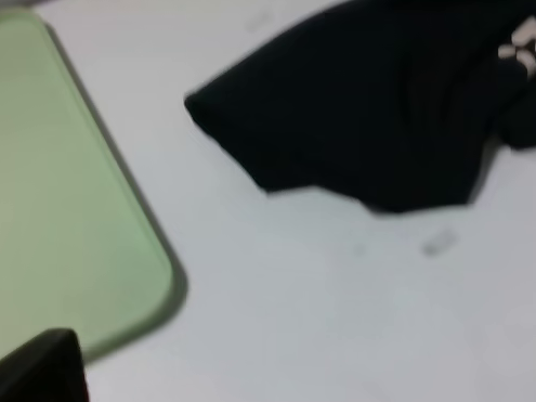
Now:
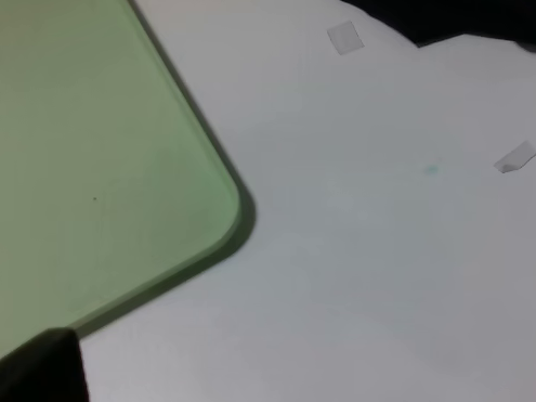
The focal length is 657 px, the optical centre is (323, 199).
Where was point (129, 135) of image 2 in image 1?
[64, 208]
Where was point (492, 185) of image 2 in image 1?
[416, 268]
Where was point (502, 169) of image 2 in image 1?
[426, 253]
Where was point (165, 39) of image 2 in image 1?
[107, 114]
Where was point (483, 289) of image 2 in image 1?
[406, 369]
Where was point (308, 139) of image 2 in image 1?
[243, 217]
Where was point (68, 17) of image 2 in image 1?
[10, 88]
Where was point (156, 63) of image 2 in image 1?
[97, 137]
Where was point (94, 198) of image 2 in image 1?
[24, 270]
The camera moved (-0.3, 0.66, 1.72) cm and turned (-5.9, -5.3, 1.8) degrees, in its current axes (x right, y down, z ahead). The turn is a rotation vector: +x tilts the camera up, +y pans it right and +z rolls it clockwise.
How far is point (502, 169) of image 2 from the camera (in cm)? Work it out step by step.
In image 1: (426, 253)
Lens distortion: small
Without the rotation = (426, 253) rotated by (5.9, 5.3, -1.8) degrees = (490, 181)
Shift in x = 490 - 502 = -12 px
Pixels from centre = 490 - 323 = 167 px
Depth = (focal length × move right - pixels from centre × move ahead) / shift = (657 × (-0.3) - 167 × 1.72) / (-12) = (-197.1 - 287.24) / (-12) = -484.34 / (-12) = 40.4 cm
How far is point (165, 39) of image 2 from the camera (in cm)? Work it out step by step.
In image 1: (107, 114)
Lens distortion: small
Without the rotation = (107, 114) rotated by (5.9, 5.3, -1.8) degrees = (166, 53)
Shift in y = 53 - 39 = 14 px
Pixels from centre = 53 - 199 = -146 px
Depth = (focal length × move down - pixels from centre × move ahead) / shift = (657 × 0.66 - (-146) × 1.72) / 14 = (433.62 - (-251.12)) / 14 = 684.74 / 14 = 48.9 cm
